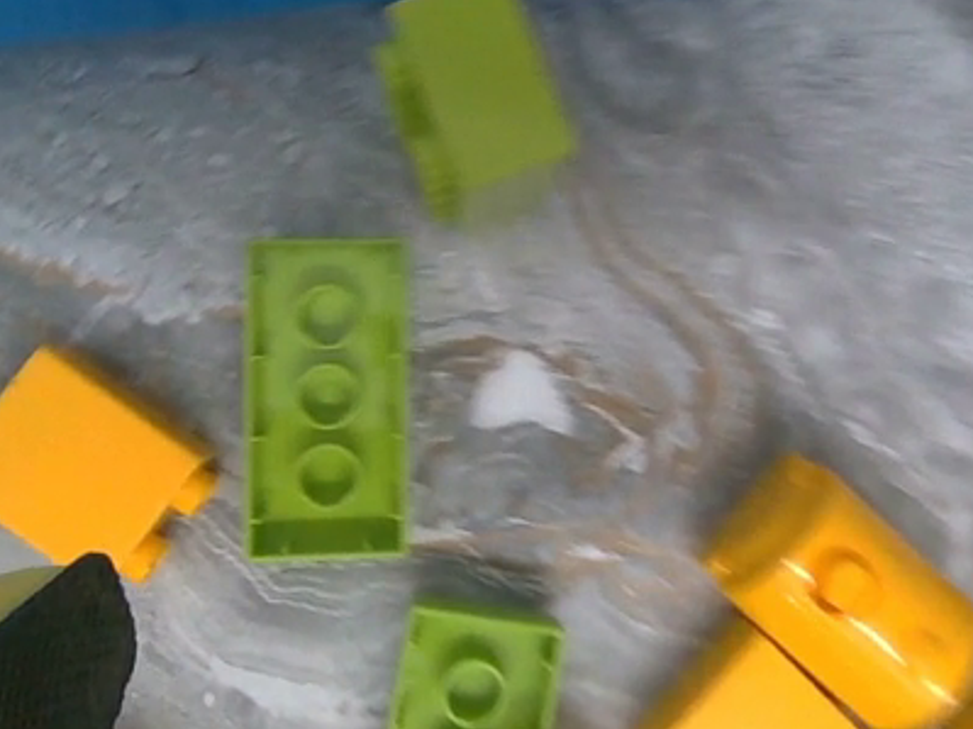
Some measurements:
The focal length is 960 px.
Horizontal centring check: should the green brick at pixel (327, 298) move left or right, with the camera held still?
right

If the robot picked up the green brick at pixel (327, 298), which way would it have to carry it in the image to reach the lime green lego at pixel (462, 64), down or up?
up

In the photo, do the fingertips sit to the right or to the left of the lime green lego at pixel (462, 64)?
right

